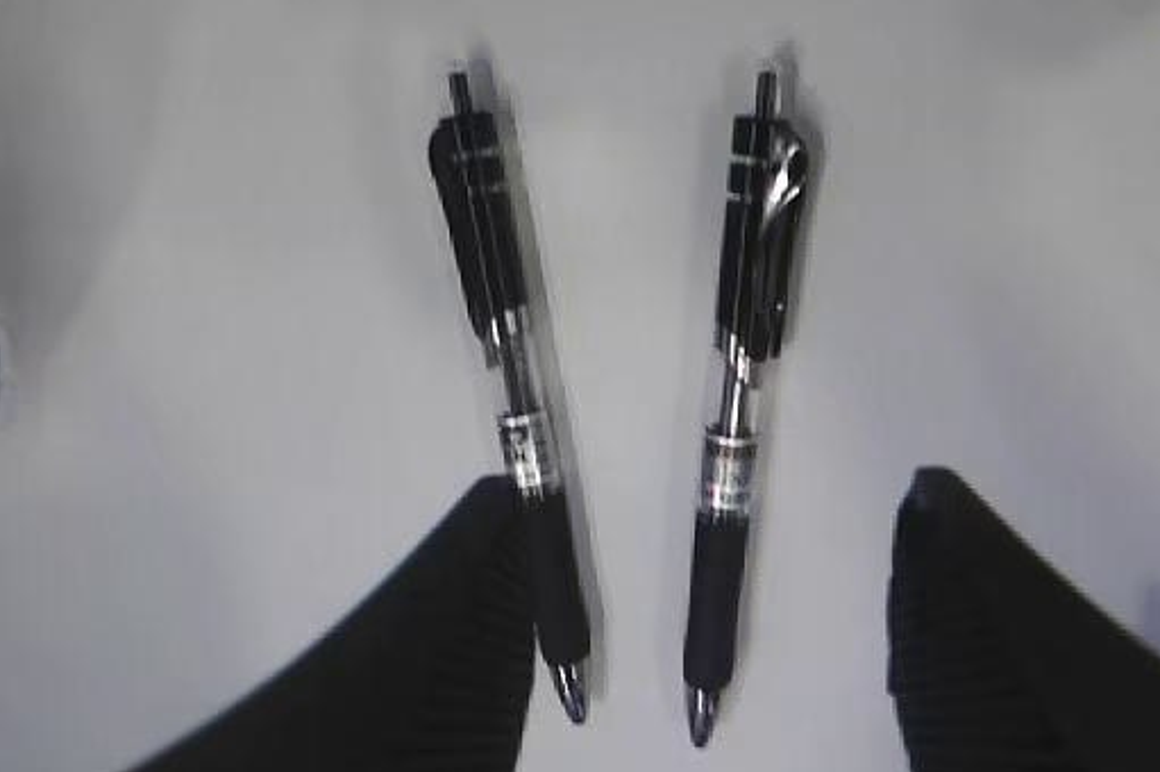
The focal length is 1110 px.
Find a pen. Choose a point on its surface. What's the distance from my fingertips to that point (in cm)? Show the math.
Where the fingertips would meet: pixel (701, 502), depth ~ 12.1 cm
Pen: pixel (468, 166), depth ~ 23.8 cm
Ahead = object depth - fingertip depth = 23.8 - 12.1 = 11.7 cm
Right of the fingertips ~ -5.1 cm
Down from the fingertips ~ -4.7 cm
Straight-line distance = sqrt(ahead**2 + right**2 + down**2) = sqrt(11.7**2 + (-5.1)**2 + (-4.7)**2) = 13.6 cm
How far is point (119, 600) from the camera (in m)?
0.299
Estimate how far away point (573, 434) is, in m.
0.252
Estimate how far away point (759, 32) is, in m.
0.225
